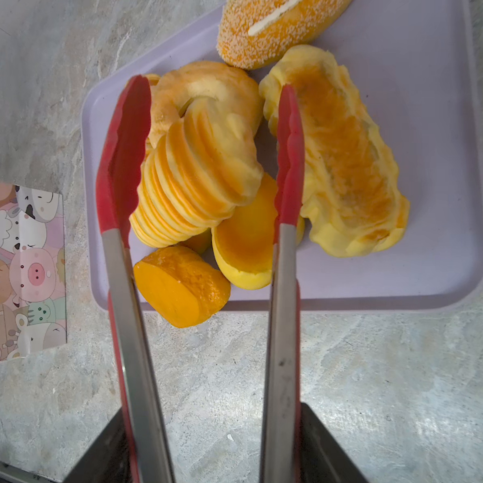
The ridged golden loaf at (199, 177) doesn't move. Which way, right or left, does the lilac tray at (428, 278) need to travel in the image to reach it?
left
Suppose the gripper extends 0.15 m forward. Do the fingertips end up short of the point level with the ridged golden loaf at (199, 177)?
no
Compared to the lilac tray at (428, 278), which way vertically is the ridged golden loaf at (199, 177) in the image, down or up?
up
